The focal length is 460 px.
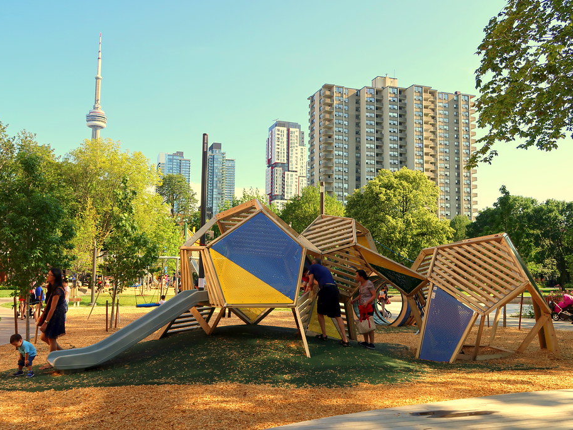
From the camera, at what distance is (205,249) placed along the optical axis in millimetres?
8793

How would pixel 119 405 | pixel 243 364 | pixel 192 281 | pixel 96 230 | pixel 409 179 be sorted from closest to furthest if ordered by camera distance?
pixel 119 405, pixel 243 364, pixel 192 281, pixel 96 230, pixel 409 179

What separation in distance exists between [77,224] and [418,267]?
20.5 m

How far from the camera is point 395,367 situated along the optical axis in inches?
318

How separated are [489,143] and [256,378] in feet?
35.4

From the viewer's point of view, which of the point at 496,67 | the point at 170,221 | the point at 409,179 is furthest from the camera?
the point at 170,221

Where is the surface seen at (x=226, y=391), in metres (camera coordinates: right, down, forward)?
(-0.82, 2.40, 6.26)

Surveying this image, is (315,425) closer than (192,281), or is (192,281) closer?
(315,425)

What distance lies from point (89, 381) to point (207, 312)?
4.88m

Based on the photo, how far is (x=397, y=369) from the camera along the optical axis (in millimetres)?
7903

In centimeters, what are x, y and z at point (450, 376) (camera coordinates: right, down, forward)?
(270, 265, 765)

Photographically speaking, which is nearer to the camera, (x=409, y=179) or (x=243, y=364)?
(x=243, y=364)

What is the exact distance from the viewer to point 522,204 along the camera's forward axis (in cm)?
5263

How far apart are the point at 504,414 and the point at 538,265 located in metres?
48.5

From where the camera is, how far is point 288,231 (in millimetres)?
9160

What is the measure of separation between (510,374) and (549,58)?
879 cm

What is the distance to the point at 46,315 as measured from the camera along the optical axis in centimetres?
826

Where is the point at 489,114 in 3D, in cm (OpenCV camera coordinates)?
(583, -287, 1340)

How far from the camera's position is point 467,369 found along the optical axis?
324 inches

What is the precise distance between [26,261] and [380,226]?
93.4ft

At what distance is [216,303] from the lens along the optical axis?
8.52 m

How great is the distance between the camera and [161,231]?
34.1m
